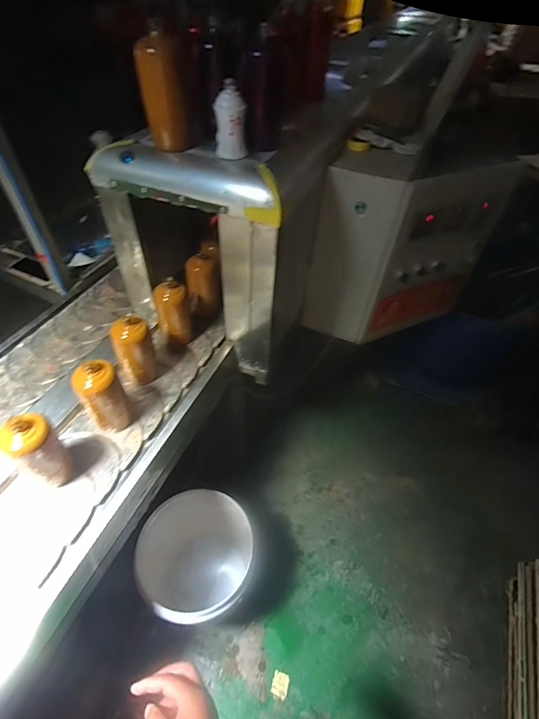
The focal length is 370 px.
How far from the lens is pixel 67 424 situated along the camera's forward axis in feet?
2.670

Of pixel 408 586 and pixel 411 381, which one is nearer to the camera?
pixel 408 586

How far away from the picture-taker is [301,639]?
1.110 m

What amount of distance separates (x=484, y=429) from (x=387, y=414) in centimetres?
36.2

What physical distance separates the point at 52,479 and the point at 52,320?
48.0 centimetres

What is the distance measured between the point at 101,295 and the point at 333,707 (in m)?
1.319

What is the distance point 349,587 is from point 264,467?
1.735 feet

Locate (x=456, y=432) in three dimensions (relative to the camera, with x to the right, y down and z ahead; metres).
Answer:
(0.736, 0.288, 1.452)

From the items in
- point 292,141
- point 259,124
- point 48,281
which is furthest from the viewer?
point 48,281

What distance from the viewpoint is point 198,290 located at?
1.008 metres

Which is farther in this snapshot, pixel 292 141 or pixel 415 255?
pixel 415 255

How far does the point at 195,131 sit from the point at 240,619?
52.33 inches

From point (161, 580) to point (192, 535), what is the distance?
6.44 inches

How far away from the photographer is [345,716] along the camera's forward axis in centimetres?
99.1

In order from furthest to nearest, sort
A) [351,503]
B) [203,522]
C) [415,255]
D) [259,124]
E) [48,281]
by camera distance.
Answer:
[351,503], [203,522], [48,281], [415,255], [259,124]

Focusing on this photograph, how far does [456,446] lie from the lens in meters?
1.429

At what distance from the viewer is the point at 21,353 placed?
92.4 centimetres

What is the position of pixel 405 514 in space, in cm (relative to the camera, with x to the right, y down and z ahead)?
(50.8, 58.1, 138.1)

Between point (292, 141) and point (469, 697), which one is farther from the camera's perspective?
point (469, 697)

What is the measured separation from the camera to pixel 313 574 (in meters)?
1.223

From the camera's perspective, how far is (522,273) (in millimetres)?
1352

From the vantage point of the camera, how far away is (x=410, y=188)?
31.46 inches

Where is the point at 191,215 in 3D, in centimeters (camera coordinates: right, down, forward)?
(-20.8, -38.3, 98.3)
